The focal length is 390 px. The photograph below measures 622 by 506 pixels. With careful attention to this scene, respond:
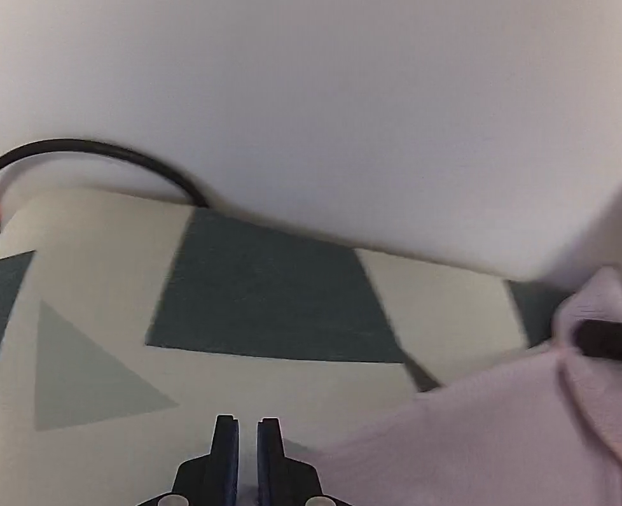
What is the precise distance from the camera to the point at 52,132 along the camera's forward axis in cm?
14.8

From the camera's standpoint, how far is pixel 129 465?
0.105m

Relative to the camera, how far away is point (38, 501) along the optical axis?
0.085 metres

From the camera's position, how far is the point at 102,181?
17.1cm

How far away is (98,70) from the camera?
132 mm

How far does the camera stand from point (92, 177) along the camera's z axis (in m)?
0.169

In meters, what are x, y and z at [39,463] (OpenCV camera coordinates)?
(-0.090, 0.069, 0.093)

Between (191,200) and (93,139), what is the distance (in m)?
0.056

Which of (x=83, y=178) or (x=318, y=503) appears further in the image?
(x=83, y=178)

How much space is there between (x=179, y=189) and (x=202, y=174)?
0.60 inches

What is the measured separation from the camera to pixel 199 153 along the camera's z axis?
0.546ft

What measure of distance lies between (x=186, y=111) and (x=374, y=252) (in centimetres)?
11.6

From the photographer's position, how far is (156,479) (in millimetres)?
104

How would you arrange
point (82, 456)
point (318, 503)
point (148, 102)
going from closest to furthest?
point (318, 503) → point (82, 456) → point (148, 102)

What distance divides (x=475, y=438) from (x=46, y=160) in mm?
241

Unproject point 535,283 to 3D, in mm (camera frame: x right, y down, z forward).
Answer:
(154, 14, 236)

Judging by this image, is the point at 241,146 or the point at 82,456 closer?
the point at 82,456

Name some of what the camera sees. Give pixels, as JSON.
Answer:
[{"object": "plain white wall", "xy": [247, 42]}, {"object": "pale lilac ribbed sweater", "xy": [488, 494]}]
